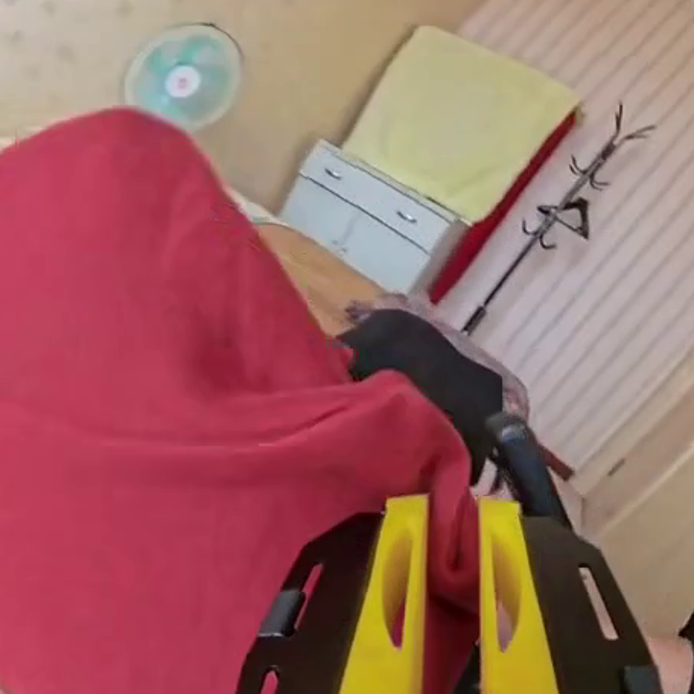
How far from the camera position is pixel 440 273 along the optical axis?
304.2 centimetres

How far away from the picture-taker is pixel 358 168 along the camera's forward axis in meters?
2.906

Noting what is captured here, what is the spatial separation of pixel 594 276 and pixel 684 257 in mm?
677

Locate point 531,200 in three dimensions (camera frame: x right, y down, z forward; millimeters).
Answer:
(1189, -1093, 2844)

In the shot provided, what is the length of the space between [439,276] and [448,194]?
57.8cm

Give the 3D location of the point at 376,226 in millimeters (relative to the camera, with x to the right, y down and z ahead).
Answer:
(165, -794, 2879)

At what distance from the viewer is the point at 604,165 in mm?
2613

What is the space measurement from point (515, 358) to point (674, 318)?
1240 millimetres

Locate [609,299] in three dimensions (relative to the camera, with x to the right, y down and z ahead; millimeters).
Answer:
(1797, -458, 2751)

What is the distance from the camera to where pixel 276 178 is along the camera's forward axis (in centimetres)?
298.8

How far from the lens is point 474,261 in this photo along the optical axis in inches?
122.04

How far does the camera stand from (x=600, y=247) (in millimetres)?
2722

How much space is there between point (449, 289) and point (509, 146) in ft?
3.541

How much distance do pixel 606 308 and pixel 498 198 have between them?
3.555 ft

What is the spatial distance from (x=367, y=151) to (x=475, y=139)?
0.726 m

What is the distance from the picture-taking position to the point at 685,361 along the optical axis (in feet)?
8.450

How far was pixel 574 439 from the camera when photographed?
302.5cm

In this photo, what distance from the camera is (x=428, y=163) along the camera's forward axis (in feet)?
9.323
